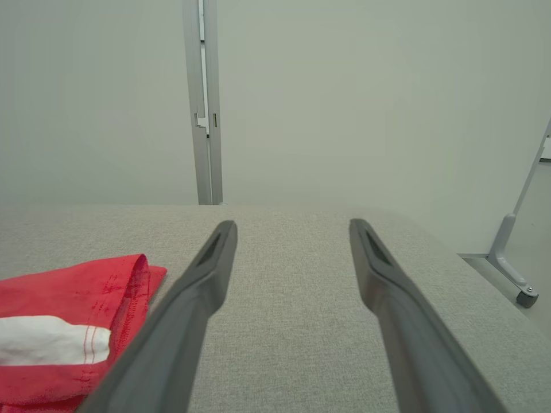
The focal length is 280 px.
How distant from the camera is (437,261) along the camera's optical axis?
0.408 m

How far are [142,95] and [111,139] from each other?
14.3 cm

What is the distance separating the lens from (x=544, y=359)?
0.892 ft

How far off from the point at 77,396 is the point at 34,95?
0.780 metres

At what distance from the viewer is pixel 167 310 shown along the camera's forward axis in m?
0.073

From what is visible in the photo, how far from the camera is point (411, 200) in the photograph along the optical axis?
87.5 centimetres

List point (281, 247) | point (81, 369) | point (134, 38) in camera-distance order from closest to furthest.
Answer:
point (81, 369) → point (281, 247) → point (134, 38)

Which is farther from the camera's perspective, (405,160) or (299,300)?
(405,160)

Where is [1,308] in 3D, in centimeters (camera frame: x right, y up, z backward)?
(-20.9, -7.8, -21.1)

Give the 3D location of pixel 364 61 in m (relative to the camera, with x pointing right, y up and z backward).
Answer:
(0.226, 0.367, -0.703)

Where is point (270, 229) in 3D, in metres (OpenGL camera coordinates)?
(-0.008, -0.037, -0.452)

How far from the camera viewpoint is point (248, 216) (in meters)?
0.490

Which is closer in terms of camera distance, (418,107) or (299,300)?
(299,300)

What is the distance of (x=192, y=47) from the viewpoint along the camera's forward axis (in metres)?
0.668

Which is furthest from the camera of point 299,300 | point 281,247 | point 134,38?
point 134,38

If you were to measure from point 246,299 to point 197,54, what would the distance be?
24.15 inches

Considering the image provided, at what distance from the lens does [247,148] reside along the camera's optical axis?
2.548 ft

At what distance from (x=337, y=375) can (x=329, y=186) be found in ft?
2.092

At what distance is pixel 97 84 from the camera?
684 millimetres

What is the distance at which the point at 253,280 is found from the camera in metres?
0.340

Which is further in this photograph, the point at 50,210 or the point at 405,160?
the point at 405,160

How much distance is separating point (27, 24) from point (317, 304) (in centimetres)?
86.2

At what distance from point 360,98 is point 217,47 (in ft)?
1.248
